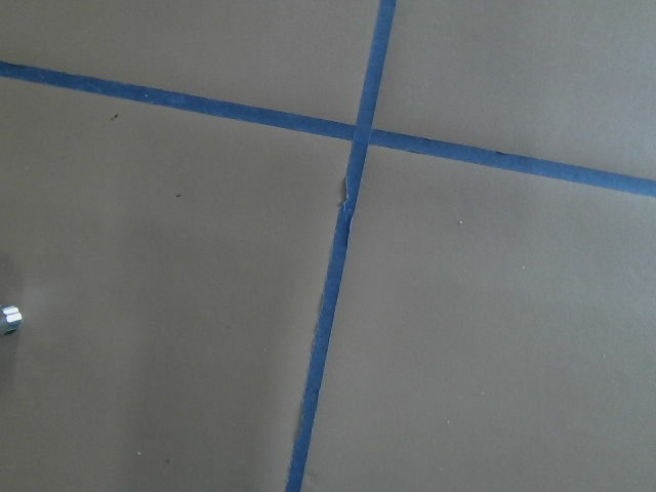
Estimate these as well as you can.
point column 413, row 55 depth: 300 mm.
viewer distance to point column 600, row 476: 310 mm.
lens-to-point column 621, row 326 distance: 305 mm.
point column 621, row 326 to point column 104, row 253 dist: 340 mm.
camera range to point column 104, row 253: 312 mm.
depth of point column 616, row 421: 308 mm.
